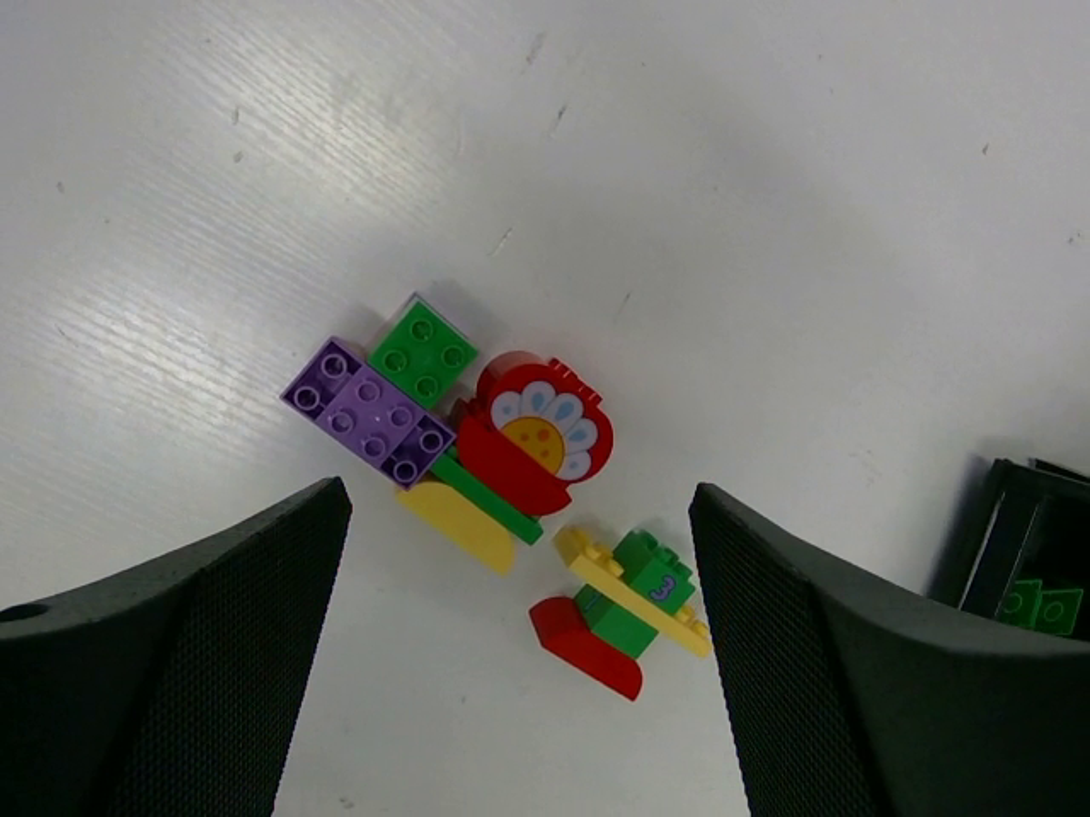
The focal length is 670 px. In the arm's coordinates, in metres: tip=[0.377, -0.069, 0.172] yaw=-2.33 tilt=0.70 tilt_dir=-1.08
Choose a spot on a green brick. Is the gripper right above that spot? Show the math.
Green brick: at (426, 353)
Spot straight below the gripper: (452, 387)
Gap right in the image ≈ -0.010 m
Gap up in the image ≈ 0.014 m
Image right, in the arm's axes = (cos(yaw), sin(yaw)) = (cos(-2.33), sin(-2.33)) = (-0.688, -0.725)
Image up, in the arm's axes = (-sin(yaw), cos(yaw)) = (0.725, -0.688)
Move = gap right * image right + gap up * image up = -0.010 * (-0.688, -0.725) + 0.014 * (0.725, -0.688) = (0.017, -0.002) m
Target = tip + move = (0.377, -0.069) + (0.017, -0.002) = (0.394, -0.071) m
Length of the move = sqrt(0.017^2 + (-0.002)^2) = 0.017 m
Lined up (within 0.02 m)? 0.017 < 0.02, so yes
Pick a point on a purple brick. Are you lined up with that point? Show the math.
Purple brick: at (334, 365)
Spot straight below the gripper: (452, 387)
Gap right in the image ≈ -0.044 m
Gap up in the image ≈ 0.010 m
Image right, in the arm's axes = (cos(yaw), sin(yaw)) = (cos(-2.33), sin(-2.33)) = (-0.688, -0.725)
Image up, in the arm's axes = (-sin(yaw), cos(yaw)) = (0.725, -0.688)
Move = gap right * image right + gap up * image up = -0.044 * (-0.688, -0.725) + 0.010 * (0.725, -0.688) = (0.038, 0.025) m
Target = tip + move = (0.377, -0.069) + (0.038, 0.025) = (0.415, -0.044) m
Length of the move = sqrt(0.038^2 + 0.025^2) = 0.045 m
Lined up (within 0.02 m)? 0.045 >= 0.02, so no
